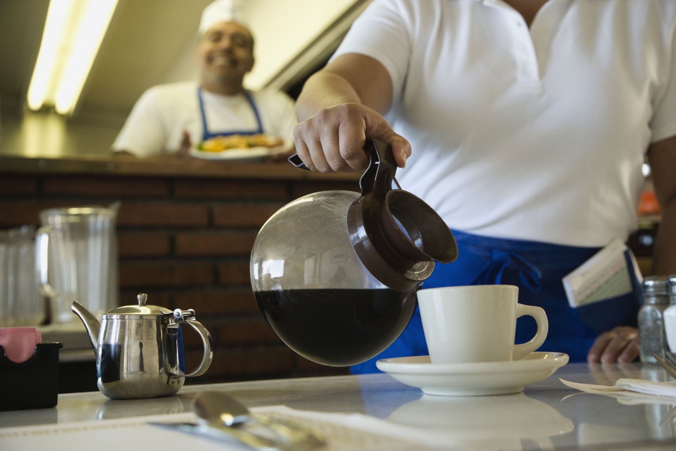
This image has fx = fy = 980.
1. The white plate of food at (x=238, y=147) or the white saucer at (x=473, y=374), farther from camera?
The white plate of food.
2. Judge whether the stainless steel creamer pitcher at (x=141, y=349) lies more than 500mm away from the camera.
Yep.
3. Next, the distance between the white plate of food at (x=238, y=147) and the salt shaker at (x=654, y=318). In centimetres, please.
144.6cm.
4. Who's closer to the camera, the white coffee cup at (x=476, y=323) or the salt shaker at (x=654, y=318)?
The white coffee cup.
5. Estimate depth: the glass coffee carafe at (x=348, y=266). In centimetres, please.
82.6cm.
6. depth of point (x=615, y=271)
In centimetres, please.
123.7cm.
